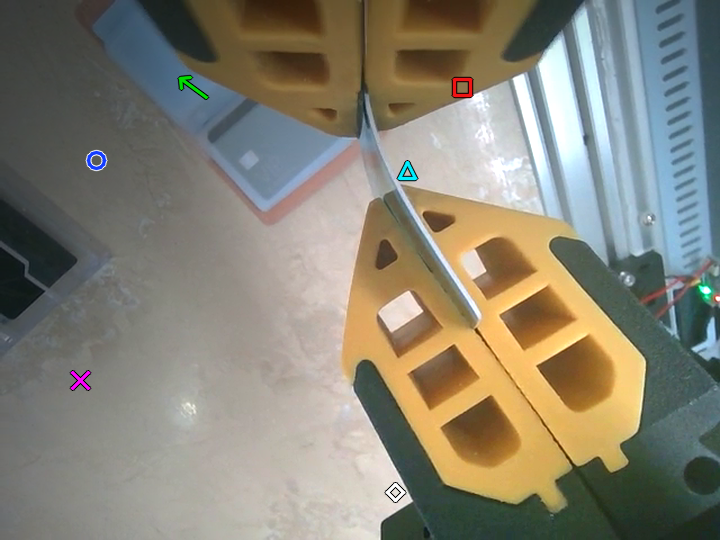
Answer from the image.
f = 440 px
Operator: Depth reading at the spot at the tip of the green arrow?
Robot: 0.254 m.
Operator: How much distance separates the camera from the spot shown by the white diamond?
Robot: 0.446 m.
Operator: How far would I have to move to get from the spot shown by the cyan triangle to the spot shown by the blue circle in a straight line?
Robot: 0.200 m.
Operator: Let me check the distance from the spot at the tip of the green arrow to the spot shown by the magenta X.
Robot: 0.239 m.
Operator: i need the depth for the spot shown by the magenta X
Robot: 0.337 m.
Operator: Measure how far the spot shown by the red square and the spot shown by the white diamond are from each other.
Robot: 0.452 m.
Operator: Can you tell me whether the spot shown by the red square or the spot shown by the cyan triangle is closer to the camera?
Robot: The spot shown by the red square.
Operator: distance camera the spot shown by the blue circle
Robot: 0.274 m.
